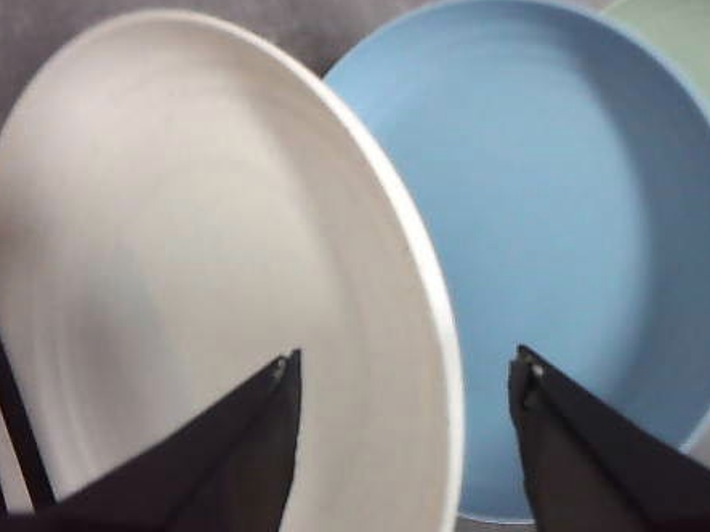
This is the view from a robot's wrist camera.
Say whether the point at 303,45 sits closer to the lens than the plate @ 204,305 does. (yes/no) No.
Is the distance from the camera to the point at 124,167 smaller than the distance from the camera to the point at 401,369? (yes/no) No.
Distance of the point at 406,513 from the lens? 16.8cm.
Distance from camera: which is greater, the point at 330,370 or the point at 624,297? The point at 624,297.
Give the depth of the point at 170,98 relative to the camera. 22.0cm.
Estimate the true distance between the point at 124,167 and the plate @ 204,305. 5.2cm.
